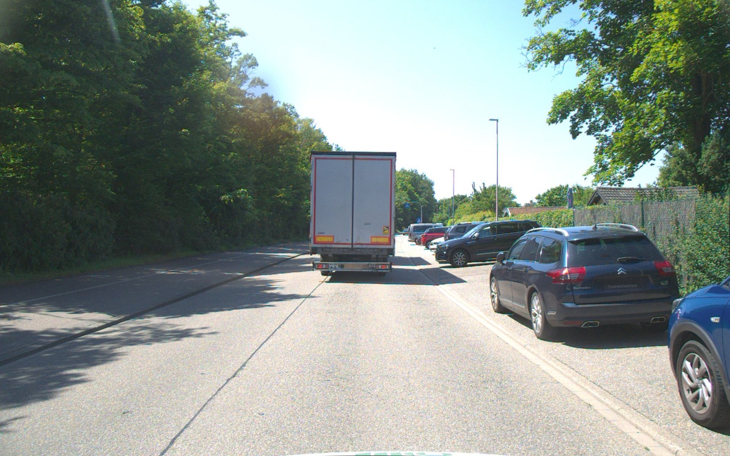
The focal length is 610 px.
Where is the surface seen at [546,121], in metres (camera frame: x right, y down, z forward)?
(5.67, -3.18, 19.79)

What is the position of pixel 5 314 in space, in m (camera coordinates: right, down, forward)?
(-6.61, 1.56, 11.09)

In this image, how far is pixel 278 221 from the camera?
6003cm

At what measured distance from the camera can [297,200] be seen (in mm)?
60772

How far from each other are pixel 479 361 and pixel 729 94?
57.2 feet

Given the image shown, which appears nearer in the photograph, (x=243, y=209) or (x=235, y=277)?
(x=235, y=277)

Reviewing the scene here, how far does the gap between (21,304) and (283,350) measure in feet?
24.9

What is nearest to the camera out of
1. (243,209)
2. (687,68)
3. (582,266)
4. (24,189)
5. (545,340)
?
(582,266)

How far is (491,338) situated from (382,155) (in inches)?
387

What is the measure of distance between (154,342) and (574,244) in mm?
6025

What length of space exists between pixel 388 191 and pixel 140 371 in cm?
1386

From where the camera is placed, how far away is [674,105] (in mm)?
18129

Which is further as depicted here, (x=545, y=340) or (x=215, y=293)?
(x=215, y=293)

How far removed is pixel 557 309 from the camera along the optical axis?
8.01 meters

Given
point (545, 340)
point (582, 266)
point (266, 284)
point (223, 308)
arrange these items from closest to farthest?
point (582, 266), point (545, 340), point (223, 308), point (266, 284)

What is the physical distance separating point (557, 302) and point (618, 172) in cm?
955

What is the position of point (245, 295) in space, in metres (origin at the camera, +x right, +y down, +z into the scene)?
(-3.14, 1.69, 15.34)

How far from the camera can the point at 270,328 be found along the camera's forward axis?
9.63 m

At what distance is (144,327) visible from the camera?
1052cm

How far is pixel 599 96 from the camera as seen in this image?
1865 cm

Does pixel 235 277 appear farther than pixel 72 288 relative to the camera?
Yes

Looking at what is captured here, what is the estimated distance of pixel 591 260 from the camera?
7.92 meters

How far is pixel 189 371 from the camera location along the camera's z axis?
6783 millimetres
